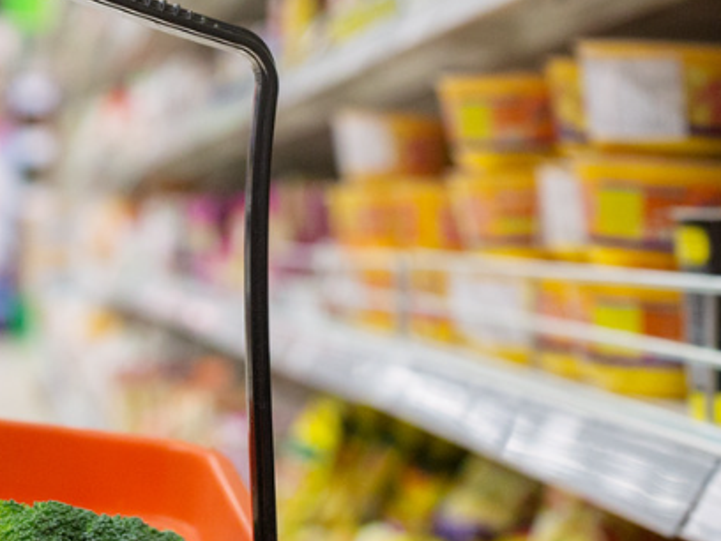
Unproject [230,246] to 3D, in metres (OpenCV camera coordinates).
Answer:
(-0.29, -0.05, 3.19)

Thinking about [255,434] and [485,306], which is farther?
[485,306]

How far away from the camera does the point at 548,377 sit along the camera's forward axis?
1544 mm

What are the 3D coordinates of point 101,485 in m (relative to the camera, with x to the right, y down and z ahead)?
(-0.21, 0.17, 1.13)

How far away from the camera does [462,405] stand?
1.56 m

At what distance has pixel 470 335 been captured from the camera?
1775 mm

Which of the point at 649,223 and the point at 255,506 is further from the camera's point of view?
the point at 649,223

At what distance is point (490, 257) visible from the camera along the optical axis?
1.73 meters

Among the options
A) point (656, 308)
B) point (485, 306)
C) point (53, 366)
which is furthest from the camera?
point (53, 366)

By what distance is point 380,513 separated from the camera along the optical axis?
2454 millimetres

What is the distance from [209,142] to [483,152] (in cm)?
174

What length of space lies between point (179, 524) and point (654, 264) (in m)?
0.56

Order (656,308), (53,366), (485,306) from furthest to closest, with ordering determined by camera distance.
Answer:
(53,366), (485,306), (656,308)

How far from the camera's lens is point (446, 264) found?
1711mm

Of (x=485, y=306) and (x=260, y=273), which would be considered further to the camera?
(x=485, y=306)

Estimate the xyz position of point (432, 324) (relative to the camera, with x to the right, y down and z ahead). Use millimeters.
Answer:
(100, 75, 1948)

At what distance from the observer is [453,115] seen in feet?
6.02

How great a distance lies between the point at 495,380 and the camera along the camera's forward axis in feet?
5.08

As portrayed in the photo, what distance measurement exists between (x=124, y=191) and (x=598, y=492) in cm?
527

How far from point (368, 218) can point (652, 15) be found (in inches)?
22.9

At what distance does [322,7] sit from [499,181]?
162cm

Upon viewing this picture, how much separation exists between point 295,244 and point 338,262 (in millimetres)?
591

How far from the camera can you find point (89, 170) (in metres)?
6.80
